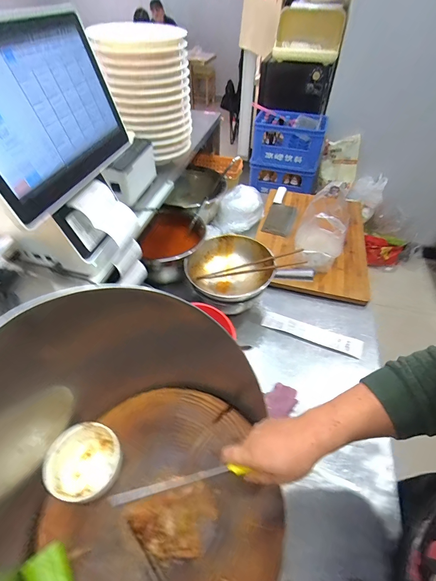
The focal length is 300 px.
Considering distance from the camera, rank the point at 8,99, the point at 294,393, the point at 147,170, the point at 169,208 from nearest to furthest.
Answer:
the point at 8,99
the point at 294,393
the point at 147,170
the point at 169,208

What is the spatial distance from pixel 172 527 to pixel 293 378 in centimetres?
43.0

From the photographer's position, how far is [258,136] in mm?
1711

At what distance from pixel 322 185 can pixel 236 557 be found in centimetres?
188.8

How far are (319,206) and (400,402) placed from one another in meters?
0.651

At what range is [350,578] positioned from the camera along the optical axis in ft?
1.549

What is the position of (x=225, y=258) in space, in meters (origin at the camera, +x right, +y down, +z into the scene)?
(0.022, -0.093, 0.874)

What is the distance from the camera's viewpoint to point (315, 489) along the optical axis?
21.95 inches

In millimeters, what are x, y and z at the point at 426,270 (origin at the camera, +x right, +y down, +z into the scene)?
(1410, -137, 2043)

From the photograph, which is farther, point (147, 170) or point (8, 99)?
point (147, 170)

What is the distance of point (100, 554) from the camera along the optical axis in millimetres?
428

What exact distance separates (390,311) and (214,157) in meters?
1.420

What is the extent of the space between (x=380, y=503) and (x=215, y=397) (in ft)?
1.133

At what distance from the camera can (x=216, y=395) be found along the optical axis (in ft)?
1.960

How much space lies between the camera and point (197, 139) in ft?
3.774

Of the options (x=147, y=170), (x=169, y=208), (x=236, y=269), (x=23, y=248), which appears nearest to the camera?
(x=23, y=248)

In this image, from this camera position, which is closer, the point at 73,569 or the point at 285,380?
the point at 73,569

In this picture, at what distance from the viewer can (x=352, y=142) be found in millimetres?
1718

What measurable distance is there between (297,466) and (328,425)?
64 mm

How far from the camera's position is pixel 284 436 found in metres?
0.400

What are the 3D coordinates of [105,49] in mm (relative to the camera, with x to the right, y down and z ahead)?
(-229, -489, 612)

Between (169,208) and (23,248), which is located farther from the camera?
(169,208)

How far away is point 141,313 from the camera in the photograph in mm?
554
